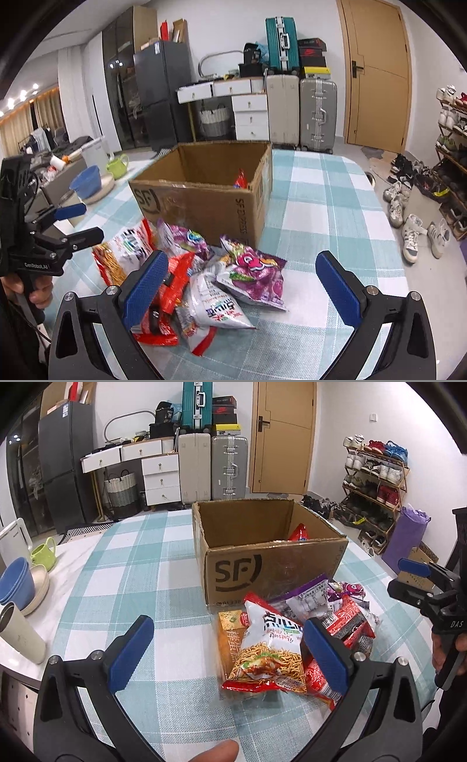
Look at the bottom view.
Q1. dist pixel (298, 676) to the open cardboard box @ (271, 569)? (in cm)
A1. About 14.7 cm

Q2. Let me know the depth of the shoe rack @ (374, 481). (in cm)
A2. About 147.0 cm

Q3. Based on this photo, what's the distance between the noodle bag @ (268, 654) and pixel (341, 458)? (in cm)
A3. About 313.1 cm

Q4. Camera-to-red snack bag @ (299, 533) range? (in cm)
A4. About 30.9 cm

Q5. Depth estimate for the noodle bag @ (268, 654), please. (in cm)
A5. About 14.1 cm

